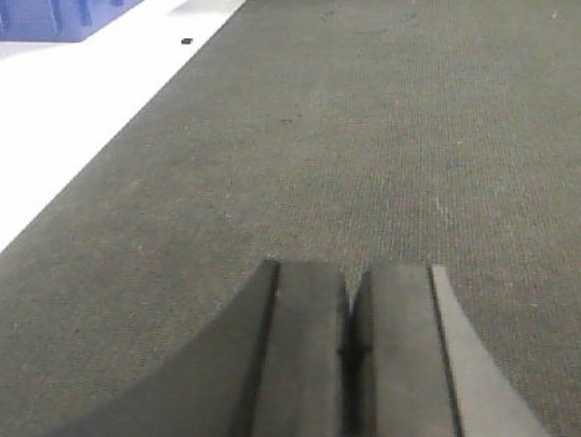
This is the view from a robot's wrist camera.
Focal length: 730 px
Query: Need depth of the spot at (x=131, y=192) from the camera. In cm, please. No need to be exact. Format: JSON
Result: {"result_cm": 46}
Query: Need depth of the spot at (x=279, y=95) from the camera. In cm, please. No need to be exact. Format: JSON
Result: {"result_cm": 60}
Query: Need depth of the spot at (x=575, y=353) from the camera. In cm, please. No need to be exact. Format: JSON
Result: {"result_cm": 30}
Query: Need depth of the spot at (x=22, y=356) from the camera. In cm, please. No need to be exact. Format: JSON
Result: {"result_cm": 33}
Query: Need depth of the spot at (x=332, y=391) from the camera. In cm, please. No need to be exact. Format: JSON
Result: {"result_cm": 9}
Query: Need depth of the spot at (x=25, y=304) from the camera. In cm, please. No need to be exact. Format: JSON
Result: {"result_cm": 36}
